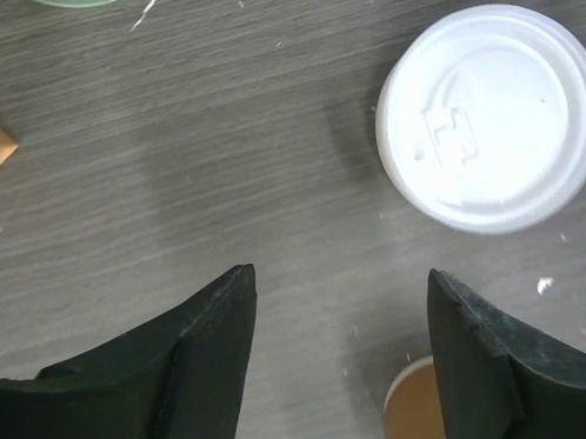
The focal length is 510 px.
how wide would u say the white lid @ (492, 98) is 96 mm
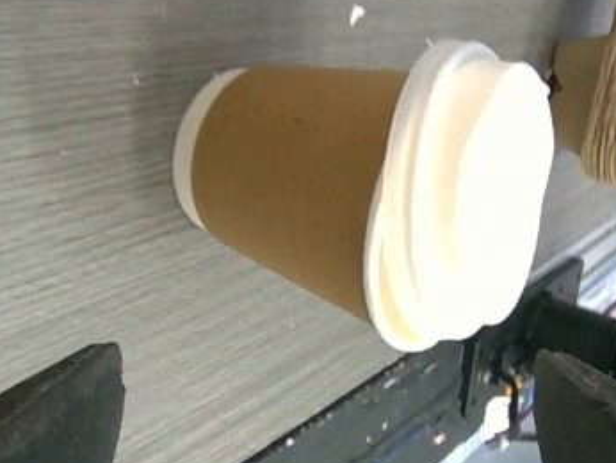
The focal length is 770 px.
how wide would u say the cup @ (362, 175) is 113 mm
